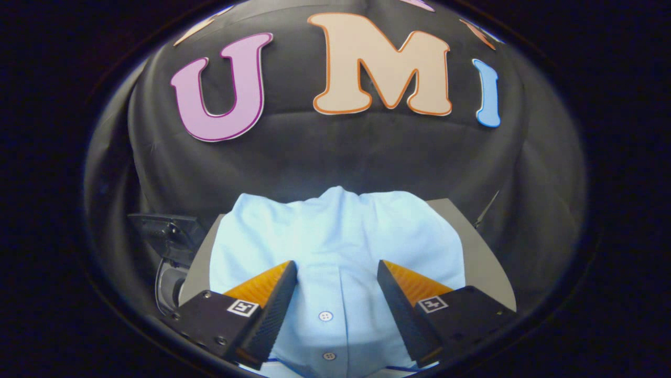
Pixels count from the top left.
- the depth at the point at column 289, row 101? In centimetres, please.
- 28.8 centimetres
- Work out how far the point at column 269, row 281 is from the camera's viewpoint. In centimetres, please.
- 10.2 centimetres
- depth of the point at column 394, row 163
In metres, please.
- 0.409 metres
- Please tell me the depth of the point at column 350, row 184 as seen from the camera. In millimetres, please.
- 442 millimetres
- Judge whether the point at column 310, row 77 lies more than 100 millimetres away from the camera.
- yes
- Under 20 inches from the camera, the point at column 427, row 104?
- yes
